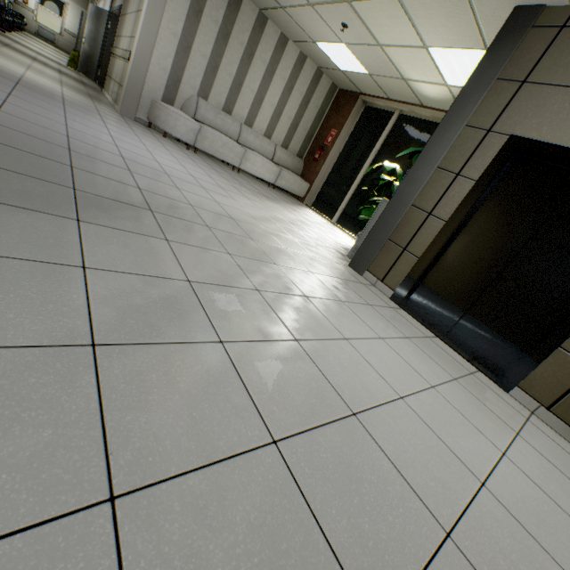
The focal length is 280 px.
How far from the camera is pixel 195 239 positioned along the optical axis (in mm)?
2219

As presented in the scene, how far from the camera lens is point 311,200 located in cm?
888

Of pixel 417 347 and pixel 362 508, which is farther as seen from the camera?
pixel 417 347

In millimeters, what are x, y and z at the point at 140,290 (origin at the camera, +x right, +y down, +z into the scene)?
(-684, 27, 1348)

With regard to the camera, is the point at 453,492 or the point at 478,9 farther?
the point at 478,9

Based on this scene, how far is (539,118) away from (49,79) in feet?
25.7

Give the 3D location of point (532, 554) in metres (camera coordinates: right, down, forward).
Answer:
(0.98, 1.07, 1.13)

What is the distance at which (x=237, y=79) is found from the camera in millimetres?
6906

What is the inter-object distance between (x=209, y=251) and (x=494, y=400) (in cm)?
264

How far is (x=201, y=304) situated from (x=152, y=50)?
688 centimetres

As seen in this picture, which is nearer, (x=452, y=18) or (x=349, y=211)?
(x=452, y=18)

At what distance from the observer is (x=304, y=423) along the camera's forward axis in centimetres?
114

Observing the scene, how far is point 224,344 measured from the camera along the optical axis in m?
1.32

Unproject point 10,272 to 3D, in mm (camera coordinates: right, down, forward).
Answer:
(-1027, -45, 1065)

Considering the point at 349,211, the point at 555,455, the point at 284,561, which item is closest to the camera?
the point at 284,561

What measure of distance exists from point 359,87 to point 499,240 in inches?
256

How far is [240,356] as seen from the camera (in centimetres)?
129

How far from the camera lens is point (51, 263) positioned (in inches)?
47.8

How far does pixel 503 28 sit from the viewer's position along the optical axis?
10.1 feet

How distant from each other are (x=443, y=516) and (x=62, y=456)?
4.23ft

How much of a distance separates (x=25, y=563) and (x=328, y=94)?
1004 centimetres

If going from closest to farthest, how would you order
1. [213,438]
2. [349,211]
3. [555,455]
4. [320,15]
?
1. [213,438]
2. [555,455]
3. [320,15]
4. [349,211]

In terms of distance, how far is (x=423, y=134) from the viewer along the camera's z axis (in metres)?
6.57
